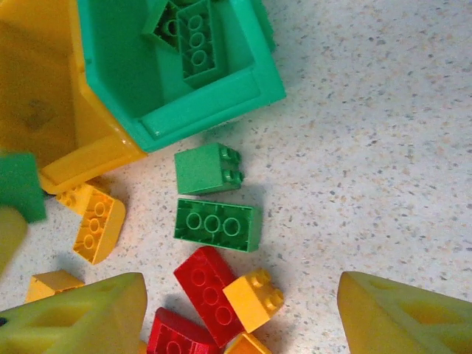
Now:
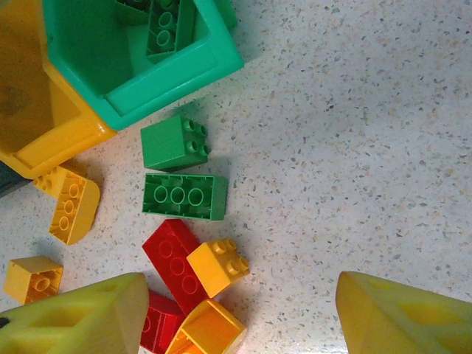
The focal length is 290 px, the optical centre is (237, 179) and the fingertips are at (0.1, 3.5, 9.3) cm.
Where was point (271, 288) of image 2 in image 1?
[305, 322]
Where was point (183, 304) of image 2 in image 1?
[216, 334]
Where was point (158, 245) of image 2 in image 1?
[190, 273]
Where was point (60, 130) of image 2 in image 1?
[89, 149]
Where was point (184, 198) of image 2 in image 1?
[219, 227]
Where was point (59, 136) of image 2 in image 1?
[87, 155]
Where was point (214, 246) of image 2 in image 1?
[252, 280]
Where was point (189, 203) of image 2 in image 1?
[223, 232]
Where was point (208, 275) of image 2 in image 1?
[245, 309]
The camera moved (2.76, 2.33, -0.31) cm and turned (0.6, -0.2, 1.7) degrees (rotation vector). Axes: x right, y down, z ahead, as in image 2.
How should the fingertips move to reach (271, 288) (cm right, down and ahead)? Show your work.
Match in image 1: (305, 322)
Lens distortion: small
Corrected for the turn = (305, 322) rotated by (-0.6, 0.2, -1.7) degrees = (311, 324)
Disparity in x = 311 - 271 = 40 px
Pixels from centre = 311 - 237 = 74 px
Depth = (focal length × move right - pixels from centre × move ahead) / disparity = (290 × 2.76 - 74 × (-0.31)) / 40 = (800.4 - (-22.94)) / 40 = 823.34 / 40 = 20.6 cm
Right of the camera = (x - centre x) × depth / focal length = (271 - 237) × 20.6 / 290 = 2.4 cm
Down from the camera = (y - centre y) × depth / focal length = (288 - 179) × 20.6 / 290 = 7.7 cm
Offset = (right, down, depth) - fingertips = (2.4, 7.7, 20.6) - (0.1, 3.5, 9.3) = (2.3, 4.2, 11.3) cm
If I closed now, would that point be between the fingertips? no
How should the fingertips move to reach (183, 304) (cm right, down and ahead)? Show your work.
Match in image 1: (216, 334)
Lens distortion: small
Corrected for the turn = (216, 334) rotated by (-0.6, 0.2, -1.7) degrees = (222, 338)
Disparity in x = 222 - 183 = 39 px
Pixels from centre = 222 - 237 = -15 px
Depth = (focal length × move right - pixels from centre × move ahead) / disparity = (290 × 2.76 - (-15) × (-0.31)) / 39 = (800.4 - 4.65) / 39 = 795.75 / 39 = 20.4 cm
Right of the camera = (x - centre x) × depth / focal length = (183 - 237) × 20.4 / 290 = -3.8 cm
Down from the camera = (y - centre y) × depth / focal length = (304 - 179) × 20.4 / 290 = 8.8 cm
Offset = (right, down, depth) - fingertips = (-3.8, 8.8, 20.4) - (0.1, 3.5, 9.3) = (-3.9, 5.3, 11.1) cm
If I closed now, would that point be between the fingertips? no
